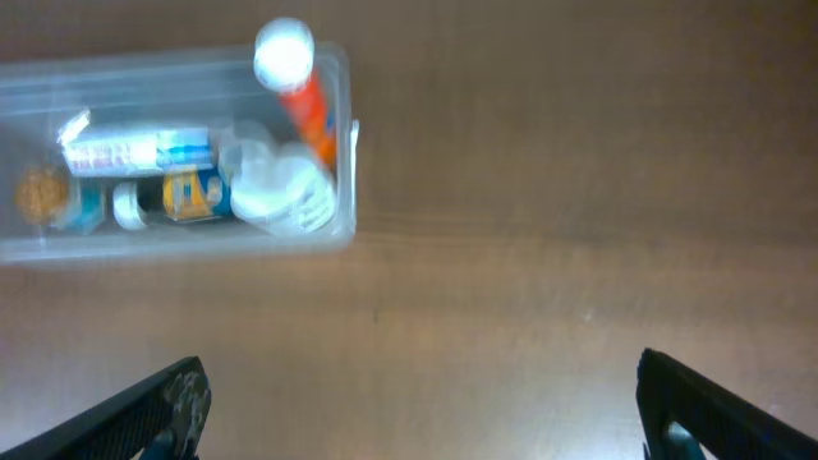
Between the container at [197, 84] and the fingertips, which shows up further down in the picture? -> the fingertips
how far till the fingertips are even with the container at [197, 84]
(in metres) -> 0.257 m
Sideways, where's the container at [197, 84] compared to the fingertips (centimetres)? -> left by 16.0 cm
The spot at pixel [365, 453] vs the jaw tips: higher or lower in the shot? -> lower
